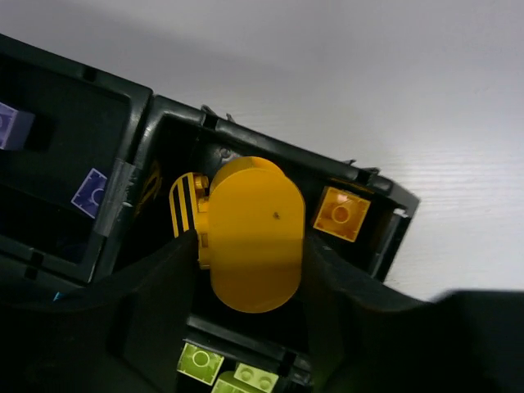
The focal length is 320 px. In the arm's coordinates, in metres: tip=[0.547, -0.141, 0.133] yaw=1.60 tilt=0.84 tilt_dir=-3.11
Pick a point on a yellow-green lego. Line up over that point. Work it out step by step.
Yellow-green lego: pixel (199, 363)
Going straight down, the gripper lands at: (246, 237)
Error right in the image ~ -0.040 m
Error up in the image ~ -0.111 m
Image right, in the arm's axes = (cos(yaw), sin(yaw)) = (cos(1.60), sin(1.60)) = (-0.029, 1.000)
Image up, in the arm's axes = (-sin(yaw), cos(yaw)) = (-1.000, -0.029)
Move = error right * image right + error up * image up = -0.040 * (-0.029, 1.000) + (-0.111) * (-1.000, -0.029) = (0.112, -0.037) m
Target = tip + move = (0.547, -0.141) + (0.112, -0.037) = (0.659, -0.178) m
Length of the move = sqrt(0.112**2 + (-0.037)**2) = 0.118 m
Lined up before the move (within 0.02 m)? 0.118 >= 0.02, so no
